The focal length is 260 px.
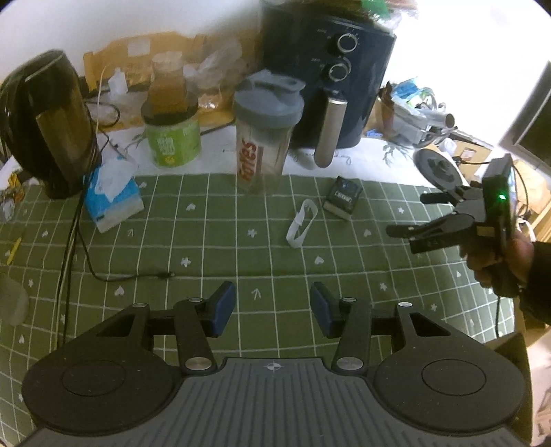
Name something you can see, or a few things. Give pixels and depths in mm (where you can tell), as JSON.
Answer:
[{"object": "kettle", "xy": [52, 123]}, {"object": "shaker bottle", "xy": [265, 130], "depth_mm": 297}, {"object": "blue tissue pack", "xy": [110, 196], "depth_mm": 336}]

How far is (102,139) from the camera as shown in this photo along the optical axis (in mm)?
455

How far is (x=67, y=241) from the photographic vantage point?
12.34 inches

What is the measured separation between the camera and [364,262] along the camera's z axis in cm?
38.0

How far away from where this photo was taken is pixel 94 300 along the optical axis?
0.29 m

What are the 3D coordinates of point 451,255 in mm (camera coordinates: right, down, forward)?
(351, 52, 411)

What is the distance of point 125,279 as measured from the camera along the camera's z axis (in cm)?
31.3

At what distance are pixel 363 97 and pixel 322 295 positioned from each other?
425mm

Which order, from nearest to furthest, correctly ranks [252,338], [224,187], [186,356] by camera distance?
[186,356]
[252,338]
[224,187]

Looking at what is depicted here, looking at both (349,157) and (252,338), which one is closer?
(252,338)

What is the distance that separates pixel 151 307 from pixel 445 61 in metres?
1.06

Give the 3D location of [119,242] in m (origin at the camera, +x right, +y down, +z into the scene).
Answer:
(-0.236, 0.019, 0.341)

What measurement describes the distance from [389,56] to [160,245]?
501 mm

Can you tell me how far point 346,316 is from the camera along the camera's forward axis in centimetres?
9.4

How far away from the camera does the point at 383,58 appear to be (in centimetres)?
33.7

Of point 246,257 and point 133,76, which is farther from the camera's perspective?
point 133,76

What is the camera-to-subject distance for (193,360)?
2.39 inches

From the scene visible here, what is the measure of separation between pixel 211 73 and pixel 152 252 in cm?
45.8
